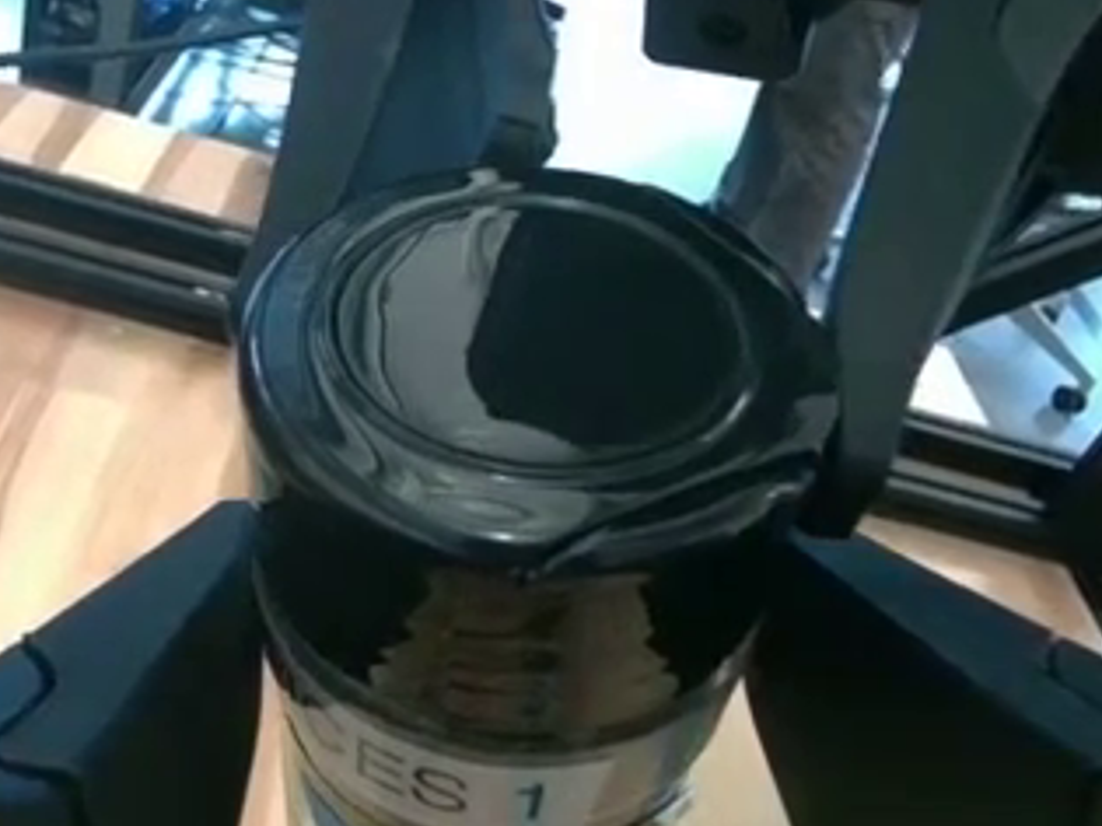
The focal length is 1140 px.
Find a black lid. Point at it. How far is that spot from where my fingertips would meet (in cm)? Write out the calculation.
Where the fingertips would meet: pixel (514, 552), depth: about 11.0 cm
Black lid: pixel (537, 365), depth: about 8.2 cm
Ahead = object depth - fingertip depth = 8.2 - 11.0 = -2.8 cm
Right of the fingertips: about -0.1 cm
Down from the fingertips: about -1.8 cm
Straight-line distance = sqrt(ahead^2 + right^2 + down^2) = sqrt((-2.8)^2 + (-0.1)^2 + (-1.8)^2) = 3.3 cm
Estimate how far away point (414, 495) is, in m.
0.073
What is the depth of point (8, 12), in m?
2.658
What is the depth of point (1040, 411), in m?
2.341
